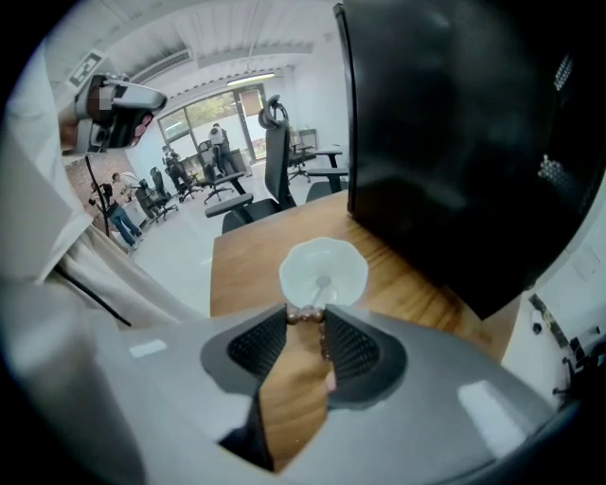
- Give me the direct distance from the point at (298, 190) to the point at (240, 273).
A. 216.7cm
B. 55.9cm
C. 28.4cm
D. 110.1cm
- A. 216.7cm
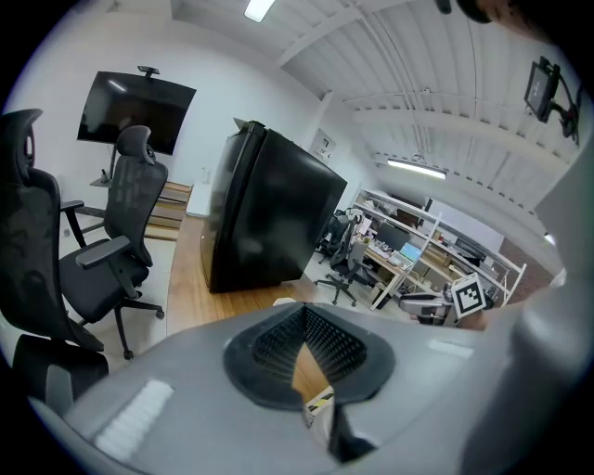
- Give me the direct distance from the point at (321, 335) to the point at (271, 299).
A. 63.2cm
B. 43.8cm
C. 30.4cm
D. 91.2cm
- B. 43.8cm
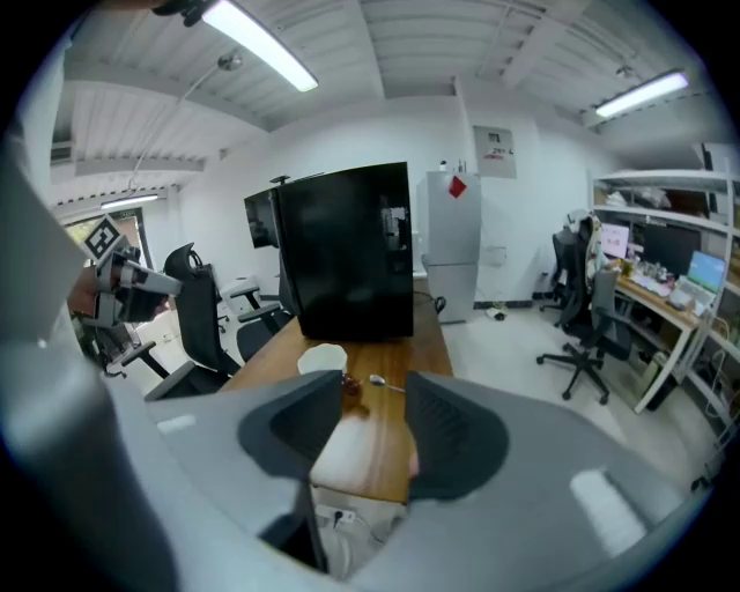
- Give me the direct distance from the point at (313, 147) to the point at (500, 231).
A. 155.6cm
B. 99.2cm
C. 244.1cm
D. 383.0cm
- C. 244.1cm
